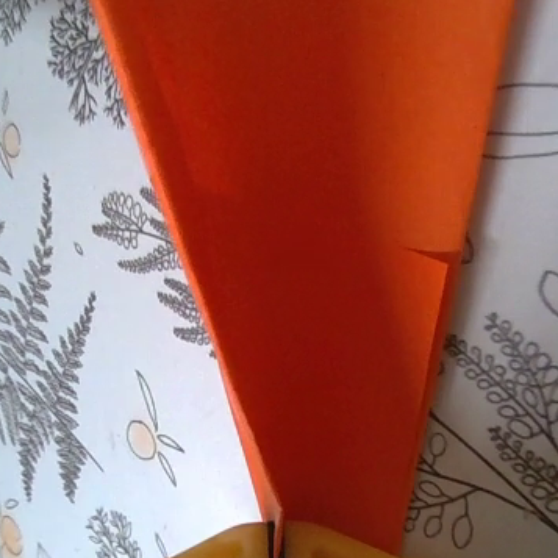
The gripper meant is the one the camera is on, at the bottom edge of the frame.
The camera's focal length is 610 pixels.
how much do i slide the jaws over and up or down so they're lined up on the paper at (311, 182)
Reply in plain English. Just 0.5 cm right and 5.4 cm up.
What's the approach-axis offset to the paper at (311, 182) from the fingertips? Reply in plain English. Estimated 1.4 cm.
